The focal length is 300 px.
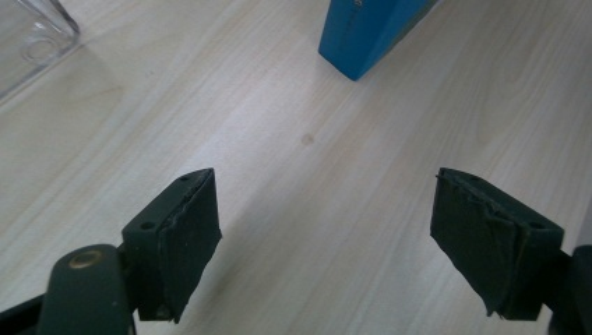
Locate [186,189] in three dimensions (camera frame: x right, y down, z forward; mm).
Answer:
(-30, 6, 83)

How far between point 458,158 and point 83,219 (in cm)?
18.6

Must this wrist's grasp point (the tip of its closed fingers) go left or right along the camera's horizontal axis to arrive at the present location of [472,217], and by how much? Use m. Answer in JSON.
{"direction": "right", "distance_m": 0.034}

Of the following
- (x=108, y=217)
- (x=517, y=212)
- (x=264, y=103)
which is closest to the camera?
(x=517, y=212)

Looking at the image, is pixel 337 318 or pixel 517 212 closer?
pixel 517 212

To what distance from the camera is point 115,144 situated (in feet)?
0.449

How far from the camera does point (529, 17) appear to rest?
0.206m

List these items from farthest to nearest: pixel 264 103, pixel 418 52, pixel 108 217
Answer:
pixel 418 52 > pixel 264 103 > pixel 108 217

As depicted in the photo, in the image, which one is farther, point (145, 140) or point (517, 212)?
point (145, 140)

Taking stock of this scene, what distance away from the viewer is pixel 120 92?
144mm

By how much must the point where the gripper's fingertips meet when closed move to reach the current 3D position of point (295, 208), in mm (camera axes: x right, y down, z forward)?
(-10, 13, 30)

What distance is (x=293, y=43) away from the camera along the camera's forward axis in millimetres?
168

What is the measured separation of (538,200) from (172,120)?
20.0 centimetres

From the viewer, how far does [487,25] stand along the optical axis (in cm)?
19.7

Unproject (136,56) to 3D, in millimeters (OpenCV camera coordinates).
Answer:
(-79, -55, 150)

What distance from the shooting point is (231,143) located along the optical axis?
146 mm

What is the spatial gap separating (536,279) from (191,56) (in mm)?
161

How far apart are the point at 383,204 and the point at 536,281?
0.088 m

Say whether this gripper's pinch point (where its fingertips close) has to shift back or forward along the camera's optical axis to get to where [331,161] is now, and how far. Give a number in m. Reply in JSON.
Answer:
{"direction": "forward", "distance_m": 0.040}

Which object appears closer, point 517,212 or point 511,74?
point 517,212

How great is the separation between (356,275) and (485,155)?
0.332ft

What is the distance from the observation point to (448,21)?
192 mm

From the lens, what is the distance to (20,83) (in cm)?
13.6

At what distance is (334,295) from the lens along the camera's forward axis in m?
0.135

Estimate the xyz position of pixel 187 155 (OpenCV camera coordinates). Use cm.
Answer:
(-5.0, -0.5, 14.1)

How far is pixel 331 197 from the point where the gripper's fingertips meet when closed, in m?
0.037

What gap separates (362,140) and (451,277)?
0.080 metres
